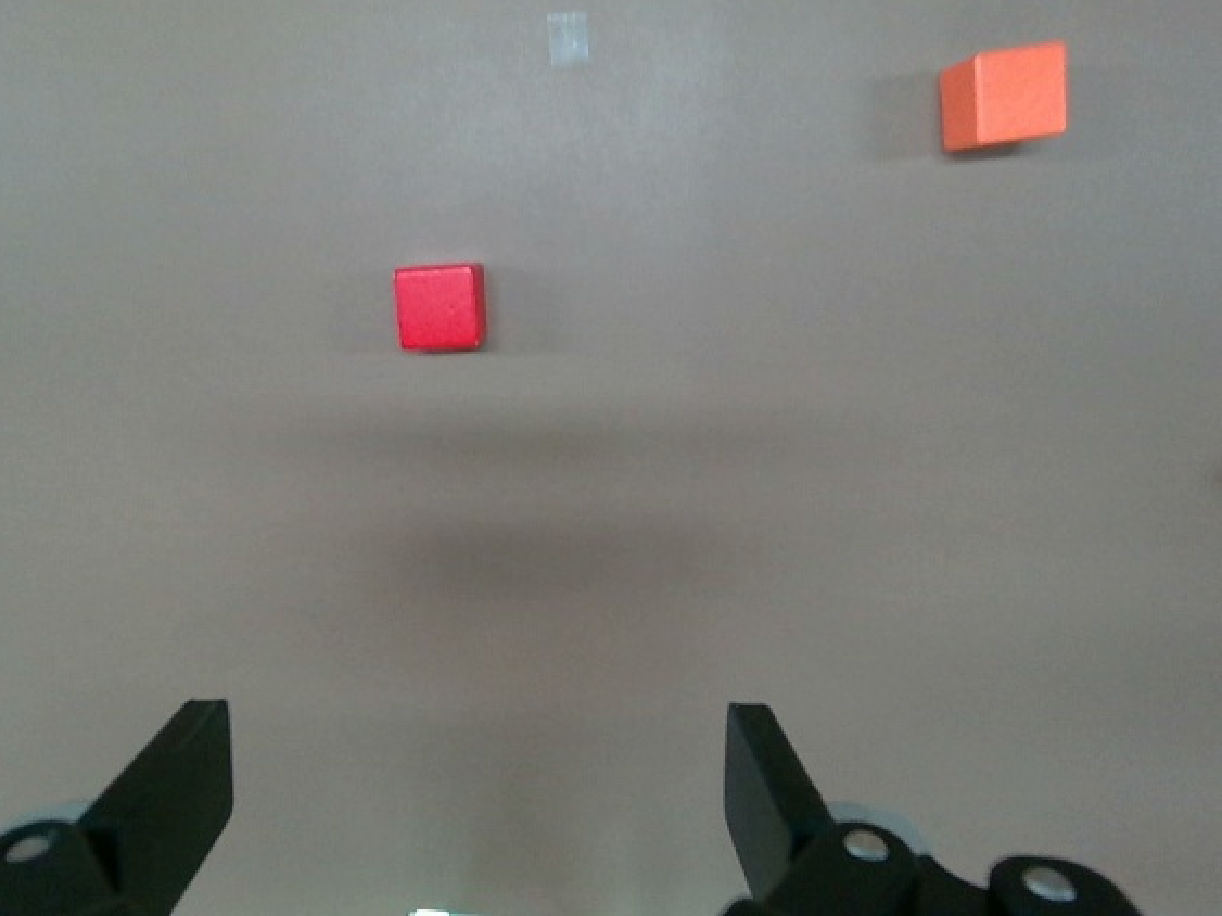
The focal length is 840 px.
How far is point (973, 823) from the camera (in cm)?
60.8
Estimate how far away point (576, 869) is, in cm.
63.0
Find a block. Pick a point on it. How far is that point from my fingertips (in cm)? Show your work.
Where the fingertips would meet: pixel (481, 722), depth ≈ 16.4 cm
Block: pixel (1001, 96), depth ≈ 46.7 cm
Ahead = object depth − fingertip depth = 46.7 − 16.4 = 30.3 cm
Right of the fingertips ≈ 27.2 cm
Down from the fingertips ≈ -23.5 cm
Total distance = √(ahead² + right² + down²) = √(30.3² + 27.2² + (-23.5)²) = 47.0 cm
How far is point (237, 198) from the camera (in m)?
0.545
